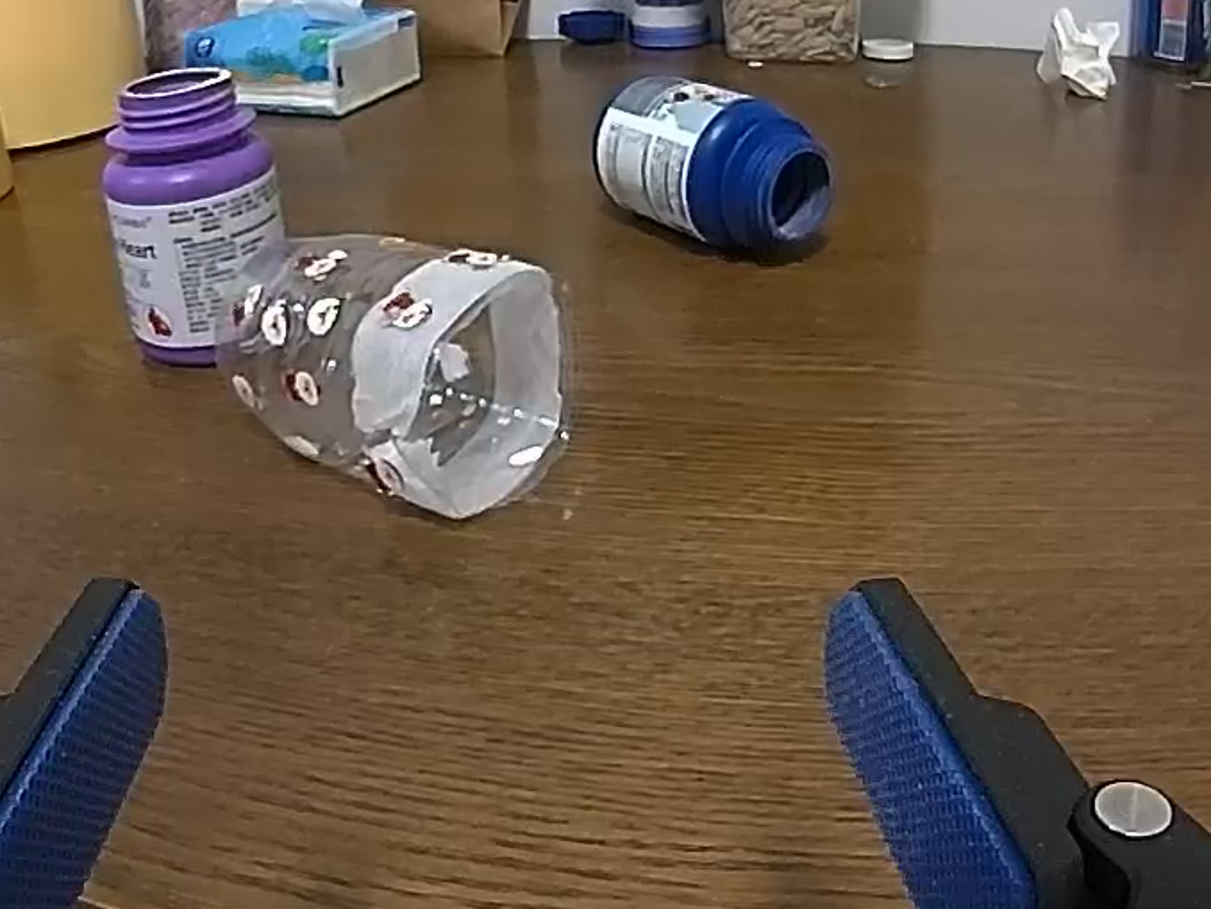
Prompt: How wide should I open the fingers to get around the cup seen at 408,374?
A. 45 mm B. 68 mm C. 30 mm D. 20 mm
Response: B. 68 mm

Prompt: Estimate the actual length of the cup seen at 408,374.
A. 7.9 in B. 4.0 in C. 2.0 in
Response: B. 4.0 in

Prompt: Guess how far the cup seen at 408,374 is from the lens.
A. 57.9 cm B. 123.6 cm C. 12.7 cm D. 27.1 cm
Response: D. 27.1 cm

